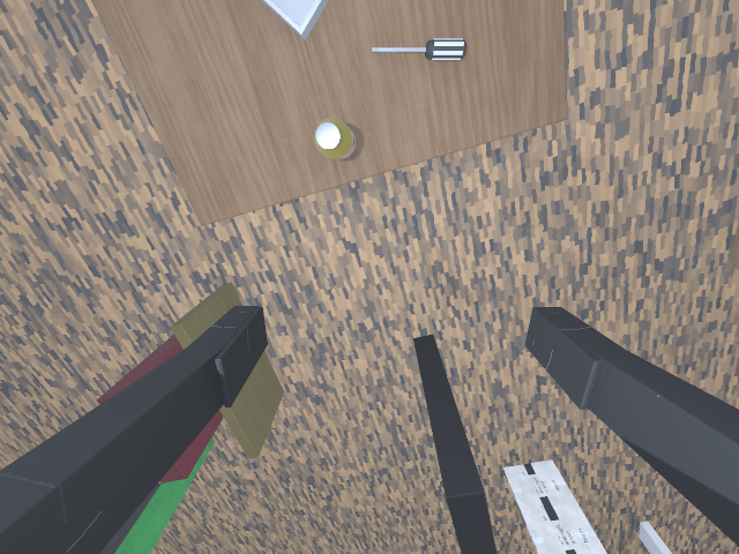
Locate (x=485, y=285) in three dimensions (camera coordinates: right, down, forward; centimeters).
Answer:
(60.9, 4.5, 155.7)

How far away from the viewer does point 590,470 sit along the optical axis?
2037 mm

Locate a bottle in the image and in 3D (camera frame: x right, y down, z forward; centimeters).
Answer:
(334,139), at (-4.4, -17.1, 36.8)

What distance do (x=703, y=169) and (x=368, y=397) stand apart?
6.598ft

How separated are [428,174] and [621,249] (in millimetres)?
1039

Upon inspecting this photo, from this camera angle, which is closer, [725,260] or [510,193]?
[510,193]

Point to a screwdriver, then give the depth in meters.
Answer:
[434,49], 0.429 meters

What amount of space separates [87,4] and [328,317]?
1.64 meters

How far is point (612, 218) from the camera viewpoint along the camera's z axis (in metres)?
1.42

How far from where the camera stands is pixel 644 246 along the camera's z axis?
146.2cm

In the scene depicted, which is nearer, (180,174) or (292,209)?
(180,174)

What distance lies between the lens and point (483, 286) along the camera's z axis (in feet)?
5.12

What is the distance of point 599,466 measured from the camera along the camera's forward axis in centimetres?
202.3

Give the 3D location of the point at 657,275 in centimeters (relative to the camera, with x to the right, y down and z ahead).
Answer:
(147.1, -0.9, 151.5)

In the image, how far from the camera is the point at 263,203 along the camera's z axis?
53.8cm

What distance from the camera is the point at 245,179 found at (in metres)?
0.52

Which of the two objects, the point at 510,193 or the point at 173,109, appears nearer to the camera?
the point at 173,109

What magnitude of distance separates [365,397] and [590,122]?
5.937ft

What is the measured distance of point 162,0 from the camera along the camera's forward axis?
434mm
